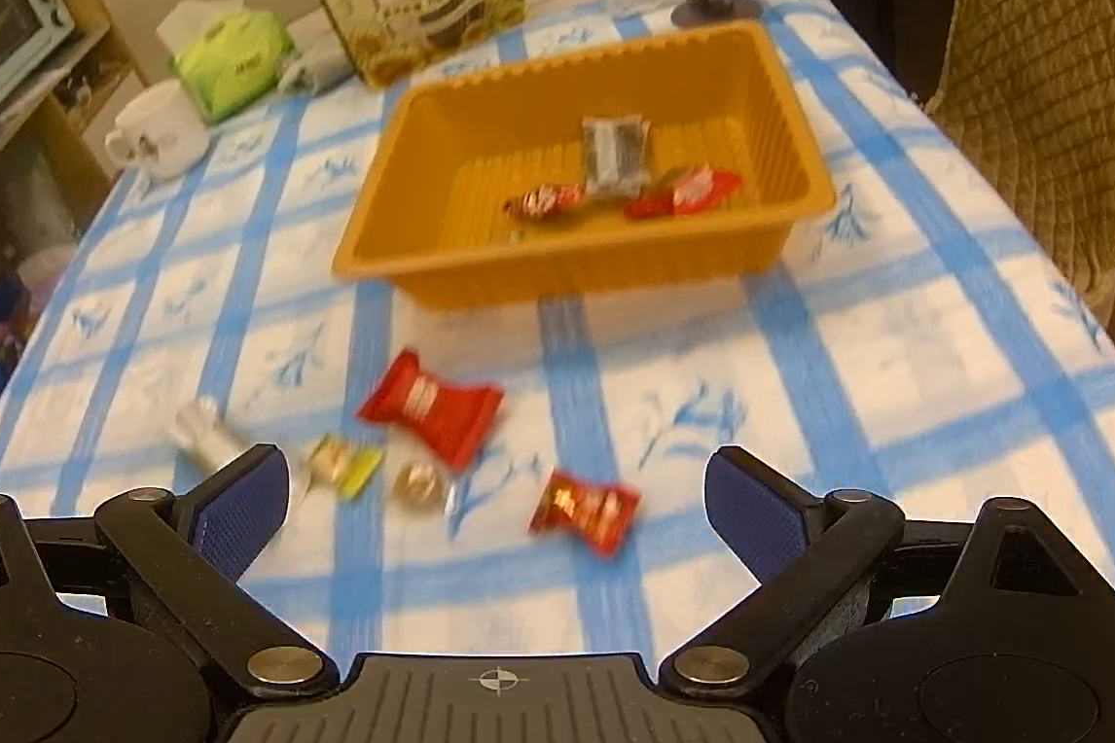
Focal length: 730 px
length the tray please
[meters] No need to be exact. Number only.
0.28

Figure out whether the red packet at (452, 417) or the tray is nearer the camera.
red packet

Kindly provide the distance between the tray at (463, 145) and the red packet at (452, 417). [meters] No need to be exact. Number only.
0.26

